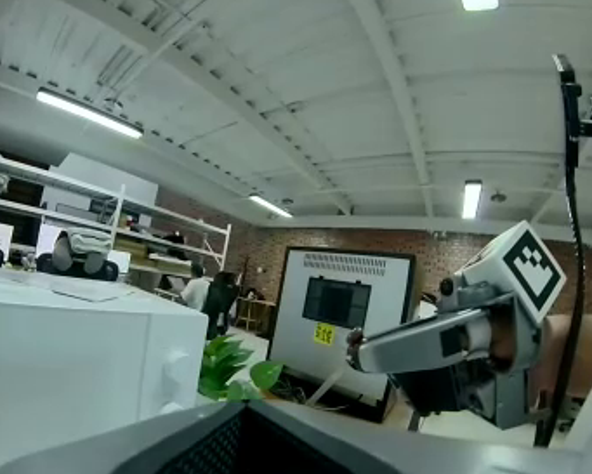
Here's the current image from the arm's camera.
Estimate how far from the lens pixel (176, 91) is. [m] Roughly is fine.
That's 2.53m.

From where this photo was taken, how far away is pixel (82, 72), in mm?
Somewhere near 2034mm.

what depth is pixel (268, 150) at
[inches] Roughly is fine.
About 146in from the camera.

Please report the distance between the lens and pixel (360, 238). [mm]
It's roughly 5041mm from the lens.

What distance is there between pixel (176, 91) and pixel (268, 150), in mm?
approx 1504mm

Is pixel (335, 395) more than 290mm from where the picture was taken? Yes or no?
Yes

